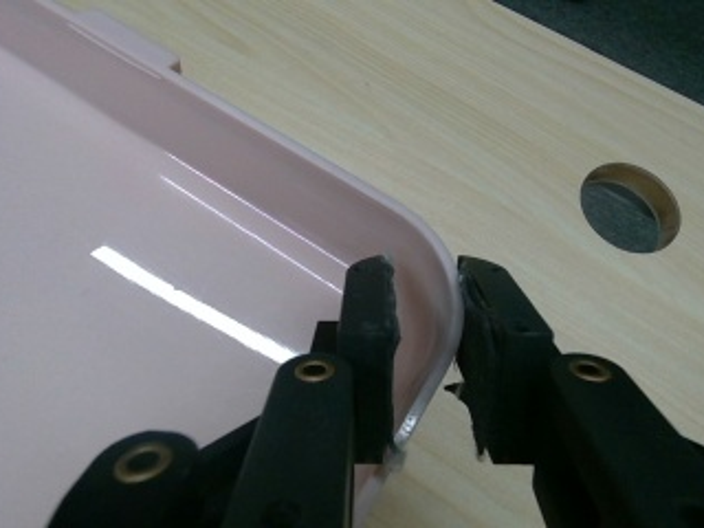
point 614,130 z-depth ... 23.9 centimetres
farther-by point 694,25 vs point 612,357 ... 93.1 centimetres
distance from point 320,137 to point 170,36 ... 10.1 centimetres
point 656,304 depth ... 20.3 centimetres
